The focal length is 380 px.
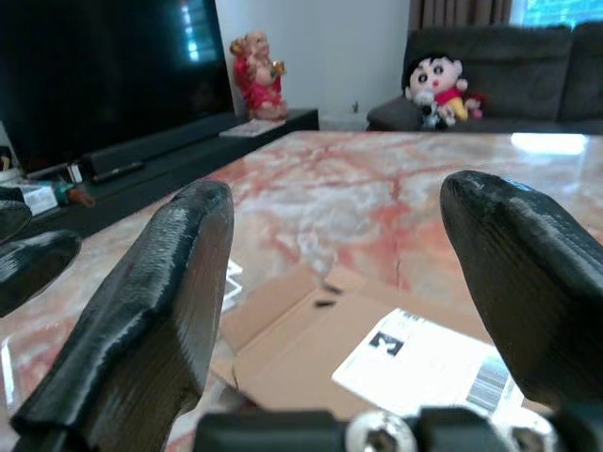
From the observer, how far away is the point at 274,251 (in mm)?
429

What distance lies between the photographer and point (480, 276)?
0.080 metres

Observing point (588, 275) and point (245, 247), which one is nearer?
point (588, 275)

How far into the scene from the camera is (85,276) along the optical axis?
42.7 cm

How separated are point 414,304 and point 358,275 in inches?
2.42

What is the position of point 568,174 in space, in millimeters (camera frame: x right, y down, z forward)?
(385, -64, 543)

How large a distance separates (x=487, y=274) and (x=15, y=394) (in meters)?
0.343

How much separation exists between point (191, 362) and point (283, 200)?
50.4 centimetres

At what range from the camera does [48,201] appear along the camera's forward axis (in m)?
1.087

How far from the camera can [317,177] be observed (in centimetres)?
64.3

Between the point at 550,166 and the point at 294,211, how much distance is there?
1.313 feet

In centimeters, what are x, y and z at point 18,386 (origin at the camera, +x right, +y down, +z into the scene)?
(-21.2, 12.6, 29.0)

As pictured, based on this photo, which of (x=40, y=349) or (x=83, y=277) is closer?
(x=40, y=349)

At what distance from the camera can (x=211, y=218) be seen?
0.076m

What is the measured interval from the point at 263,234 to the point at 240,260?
6.0 centimetres

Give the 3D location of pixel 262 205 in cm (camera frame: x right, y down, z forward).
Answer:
(-5.3, -2.1, 55.7)

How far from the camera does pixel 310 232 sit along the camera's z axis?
463 mm

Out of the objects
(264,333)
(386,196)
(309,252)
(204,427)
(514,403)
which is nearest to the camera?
(204,427)

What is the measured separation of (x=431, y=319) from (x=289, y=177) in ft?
1.344

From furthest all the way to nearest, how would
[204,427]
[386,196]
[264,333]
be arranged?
1. [386,196]
2. [264,333]
3. [204,427]

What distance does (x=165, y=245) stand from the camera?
63 millimetres

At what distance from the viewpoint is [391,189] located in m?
0.557

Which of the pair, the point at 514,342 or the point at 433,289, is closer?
the point at 514,342
